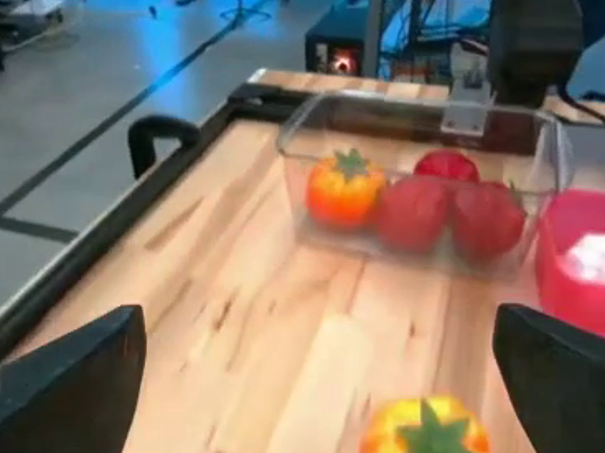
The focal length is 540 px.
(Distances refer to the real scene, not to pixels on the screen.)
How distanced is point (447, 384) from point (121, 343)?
34.6 centimetres

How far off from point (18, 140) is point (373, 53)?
1.739m

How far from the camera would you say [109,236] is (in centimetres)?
52.3

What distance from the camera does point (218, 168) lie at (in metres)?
0.647

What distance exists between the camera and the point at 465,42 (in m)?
2.235

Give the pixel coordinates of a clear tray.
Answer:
(315,135)

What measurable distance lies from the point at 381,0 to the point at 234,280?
163.7 centimetres

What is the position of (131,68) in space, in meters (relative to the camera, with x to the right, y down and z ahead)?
(-1.064, -0.979, 3.269)

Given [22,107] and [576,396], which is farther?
[22,107]

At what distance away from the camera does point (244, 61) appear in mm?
3310

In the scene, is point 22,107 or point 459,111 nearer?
point 459,111

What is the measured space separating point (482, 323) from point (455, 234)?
78 mm

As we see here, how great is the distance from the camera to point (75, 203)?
2097mm

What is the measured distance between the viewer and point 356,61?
210.1 centimetres

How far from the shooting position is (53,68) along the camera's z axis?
331.7cm

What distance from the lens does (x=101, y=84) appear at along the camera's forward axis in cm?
308.7

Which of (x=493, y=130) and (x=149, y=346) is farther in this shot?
(x=493, y=130)

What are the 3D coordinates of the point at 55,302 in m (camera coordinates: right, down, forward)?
(-0.219, 0.067, 0.459)
